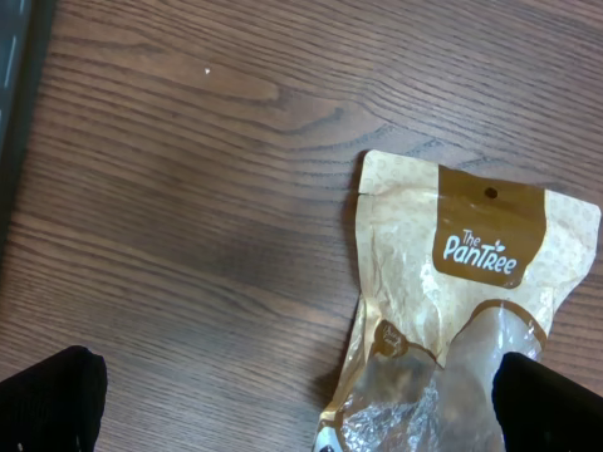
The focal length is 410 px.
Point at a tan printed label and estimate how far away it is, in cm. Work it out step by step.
Location: (491, 219)
Edges: (474, 281), (496, 180)
Size in pixels = sqrt((496 - 474)^2 + (281 - 180)^2) = 103 px
Real size: about 6.1 cm
Depth = focal length * real size / size in pixels = 410 * 6.1 / 103 = 24.3 cm
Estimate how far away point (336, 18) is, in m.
0.238
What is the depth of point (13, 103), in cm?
21.7
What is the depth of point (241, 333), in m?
0.267
